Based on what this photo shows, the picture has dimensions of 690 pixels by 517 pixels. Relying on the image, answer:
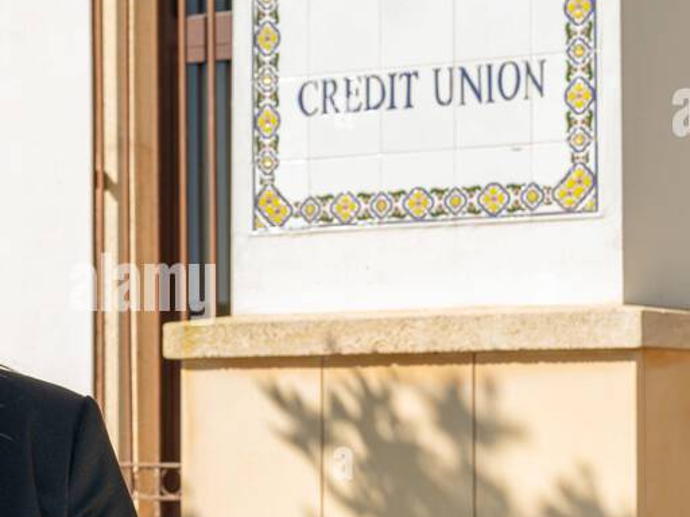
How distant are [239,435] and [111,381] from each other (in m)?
1.77

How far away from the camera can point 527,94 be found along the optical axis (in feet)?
18.0

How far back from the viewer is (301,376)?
220 inches

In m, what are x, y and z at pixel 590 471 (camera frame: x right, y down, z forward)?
(0.60, 0.53, 5.16)

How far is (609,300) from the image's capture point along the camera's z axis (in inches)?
210

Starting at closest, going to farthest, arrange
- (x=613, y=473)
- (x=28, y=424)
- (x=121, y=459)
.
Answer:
(x=28, y=424)
(x=613, y=473)
(x=121, y=459)

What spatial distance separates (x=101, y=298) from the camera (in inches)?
294

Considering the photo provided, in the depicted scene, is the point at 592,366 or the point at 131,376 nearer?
the point at 592,366

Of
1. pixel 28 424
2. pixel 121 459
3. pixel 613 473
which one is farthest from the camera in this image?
pixel 121 459

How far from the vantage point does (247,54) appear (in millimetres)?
5916

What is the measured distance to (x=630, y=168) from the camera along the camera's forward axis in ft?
17.6

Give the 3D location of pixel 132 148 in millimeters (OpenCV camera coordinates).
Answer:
(-765, -398, 7467)

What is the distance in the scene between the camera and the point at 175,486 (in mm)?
7318

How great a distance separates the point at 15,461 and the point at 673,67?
11.6ft

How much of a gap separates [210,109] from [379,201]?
1676mm

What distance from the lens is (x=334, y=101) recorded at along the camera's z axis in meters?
5.77

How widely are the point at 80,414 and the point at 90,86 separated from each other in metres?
5.32

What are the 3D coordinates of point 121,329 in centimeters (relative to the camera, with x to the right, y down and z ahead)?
(-80, 25, 741)

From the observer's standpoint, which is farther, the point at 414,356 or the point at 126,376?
the point at 126,376

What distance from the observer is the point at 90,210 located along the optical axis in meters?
7.53

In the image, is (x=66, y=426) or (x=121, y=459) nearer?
(x=66, y=426)

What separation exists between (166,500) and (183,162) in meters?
1.22

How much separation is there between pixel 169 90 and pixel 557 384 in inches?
109
